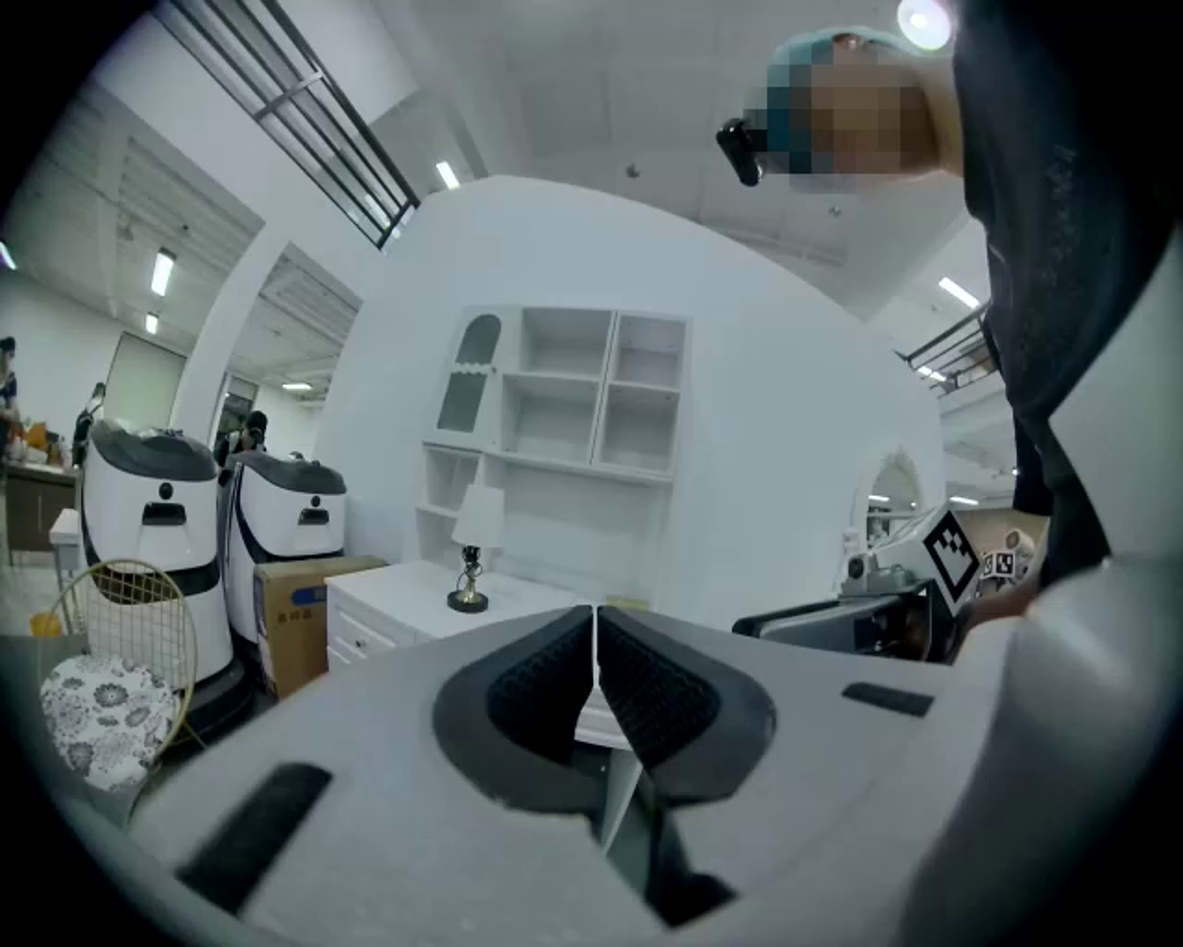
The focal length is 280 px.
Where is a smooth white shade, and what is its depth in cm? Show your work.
Location: (483, 511)
Endpoints: (475, 545), (485, 486)
Size in pixels = sqrt((485 - 475)**2 + (545 - 486)**2) = 60 px
Actual size ~ 17.0 cm
Distance = focal length * actual size / size in pixels = 280 * 17.0 / 60 = 79.3 cm
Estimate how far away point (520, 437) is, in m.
1.243
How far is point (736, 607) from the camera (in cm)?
102.9
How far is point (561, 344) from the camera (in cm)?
128.4
